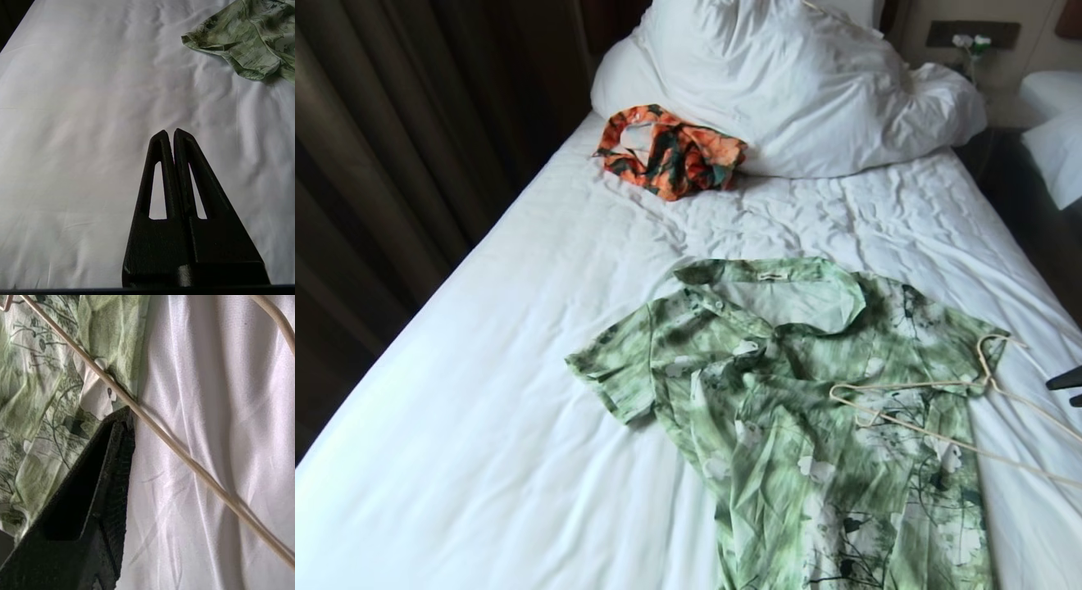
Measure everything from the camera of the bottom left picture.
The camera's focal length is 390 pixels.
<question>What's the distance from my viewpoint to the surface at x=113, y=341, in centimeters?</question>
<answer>23.3 centimeters.</answer>
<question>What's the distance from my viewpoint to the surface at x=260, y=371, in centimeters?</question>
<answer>17.0 centimeters.</answer>
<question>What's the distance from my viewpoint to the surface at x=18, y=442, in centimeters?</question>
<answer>37.1 centimeters.</answer>
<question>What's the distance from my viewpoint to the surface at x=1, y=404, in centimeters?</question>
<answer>36.3 centimeters.</answer>
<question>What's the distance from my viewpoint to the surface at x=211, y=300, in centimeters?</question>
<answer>17.3 centimeters.</answer>
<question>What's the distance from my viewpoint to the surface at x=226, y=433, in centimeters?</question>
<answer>19.9 centimeters.</answer>
